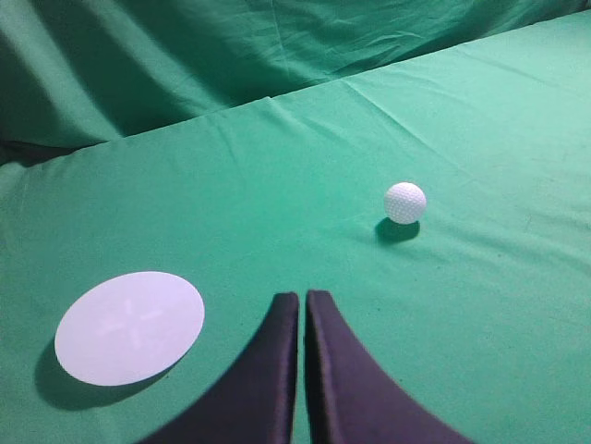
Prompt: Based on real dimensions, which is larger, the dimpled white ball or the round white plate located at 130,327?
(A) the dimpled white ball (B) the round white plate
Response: B

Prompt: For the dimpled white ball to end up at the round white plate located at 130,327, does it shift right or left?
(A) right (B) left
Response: B

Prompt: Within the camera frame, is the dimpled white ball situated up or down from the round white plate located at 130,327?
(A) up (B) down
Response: A

